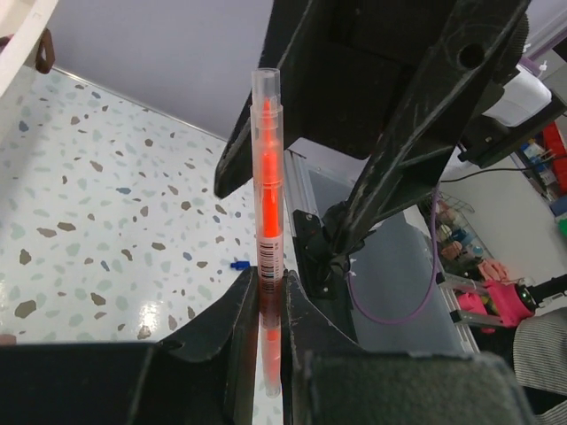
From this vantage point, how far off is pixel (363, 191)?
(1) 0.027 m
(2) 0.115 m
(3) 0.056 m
2
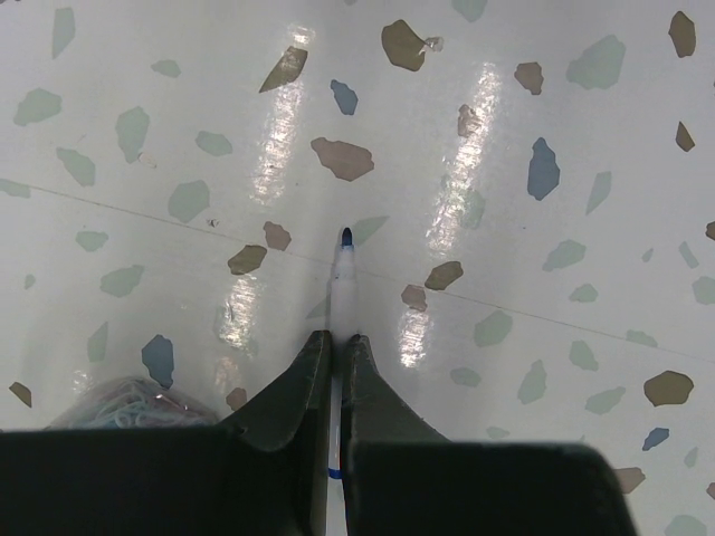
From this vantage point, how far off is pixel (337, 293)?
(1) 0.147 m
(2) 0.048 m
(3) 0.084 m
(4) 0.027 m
1
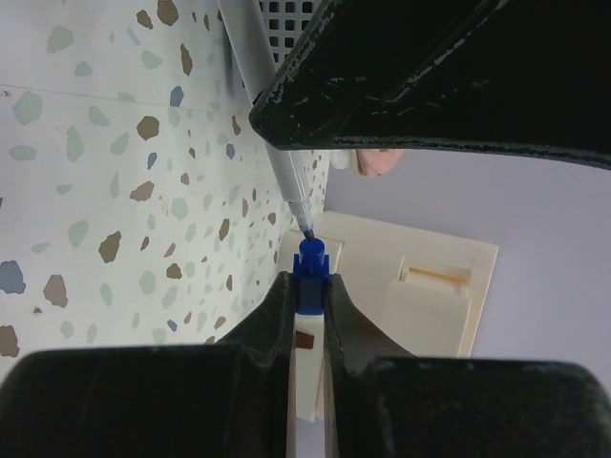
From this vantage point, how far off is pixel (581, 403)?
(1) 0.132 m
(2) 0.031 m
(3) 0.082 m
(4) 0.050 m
2
